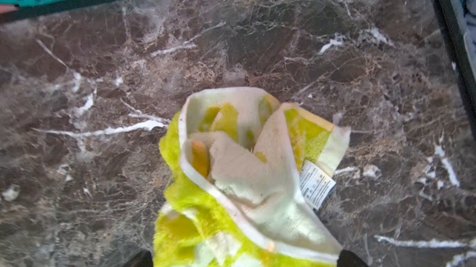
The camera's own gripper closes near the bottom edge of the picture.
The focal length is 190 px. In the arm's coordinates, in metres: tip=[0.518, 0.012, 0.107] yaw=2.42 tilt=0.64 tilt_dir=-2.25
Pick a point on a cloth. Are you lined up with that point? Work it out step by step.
Cloth: at (241, 230)
Spot straight below the gripper: (245, 238)
Offset right in the image ~ -0.003 m
Offset up in the image ~ 0.005 m
Image right, in the arm's axes = (cos(yaw), sin(yaw)) = (cos(2.42), sin(2.42)) = (-0.751, 0.661)
Image up, in the arm's axes = (-sin(yaw), cos(yaw)) = (-0.661, -0.751)
Move = offset right * image right + offset up * image up = -0.003 * (-0.751, 0.661) + 0.005 * (-0.661, -0.751) = (-0.001, -0.006) m
New position = tip + move = (0.518, 0.012) + (-0.001, -0.006) = (0.517, 0.006) m
Length of the move = sqrt((-0.001)**2 + (-0.006)**2) = 0.006 m
Lined up (within 0.02 m)? 0.006 < 0.02, so yes
